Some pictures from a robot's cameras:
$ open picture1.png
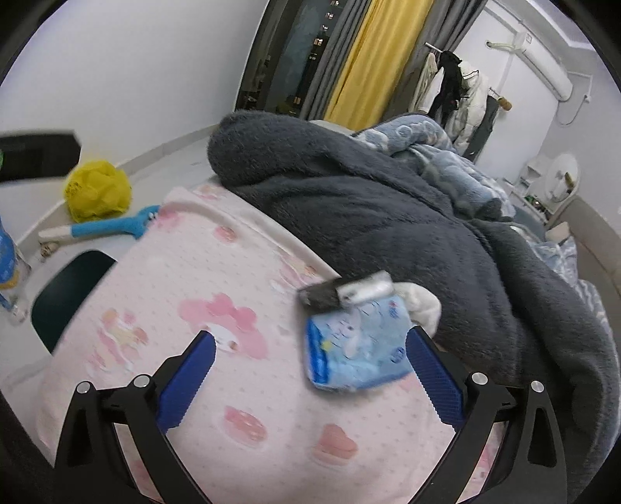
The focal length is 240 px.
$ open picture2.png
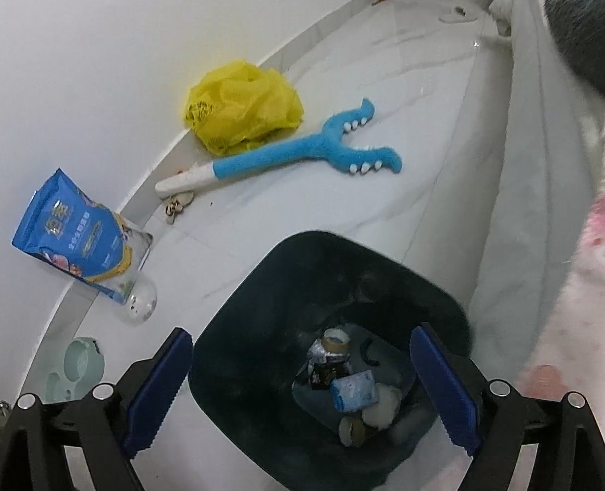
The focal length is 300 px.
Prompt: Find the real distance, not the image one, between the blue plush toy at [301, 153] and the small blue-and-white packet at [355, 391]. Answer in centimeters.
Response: 55.6

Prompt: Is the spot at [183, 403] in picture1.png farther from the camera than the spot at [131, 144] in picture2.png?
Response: no

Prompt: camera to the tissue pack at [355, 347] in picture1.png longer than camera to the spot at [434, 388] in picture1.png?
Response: yes

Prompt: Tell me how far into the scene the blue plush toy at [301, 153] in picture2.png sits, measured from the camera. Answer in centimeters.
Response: 73.6

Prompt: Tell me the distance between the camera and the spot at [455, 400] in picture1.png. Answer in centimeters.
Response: 6.1

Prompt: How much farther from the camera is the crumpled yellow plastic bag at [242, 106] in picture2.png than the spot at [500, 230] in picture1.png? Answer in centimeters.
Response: 45.9

